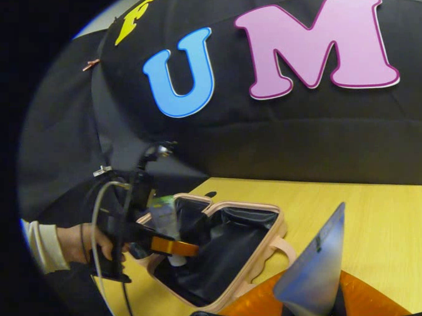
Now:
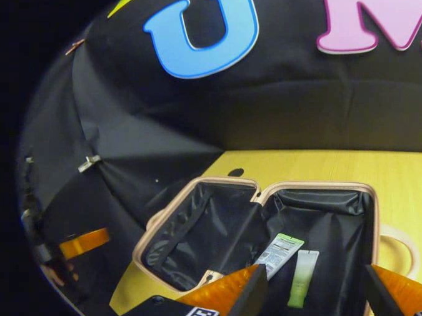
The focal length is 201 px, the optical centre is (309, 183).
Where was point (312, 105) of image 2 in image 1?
[258, 142]
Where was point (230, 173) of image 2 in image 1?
[206, 194]
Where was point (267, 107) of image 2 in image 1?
[228, 143]
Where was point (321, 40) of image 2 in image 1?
[252, 89]
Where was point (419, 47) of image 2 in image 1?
[329, 82]
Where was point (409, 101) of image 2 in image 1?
[333, 134]
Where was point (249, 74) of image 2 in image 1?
[212, 117]
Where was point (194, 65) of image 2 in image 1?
[177, 108]
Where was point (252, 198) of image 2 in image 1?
[203, 210]
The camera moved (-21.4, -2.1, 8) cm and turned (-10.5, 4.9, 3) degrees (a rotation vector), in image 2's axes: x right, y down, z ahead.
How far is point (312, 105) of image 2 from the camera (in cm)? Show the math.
Match in image 1: (258, 142)
Lens distortion: too large to triangulate
Depth by eye ~ 43.9 cm
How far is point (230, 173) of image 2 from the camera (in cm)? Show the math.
Match in image 1: (206, 194)
Lens distortion: too large to triangulate
Depth by eye ~ 59.5 cm
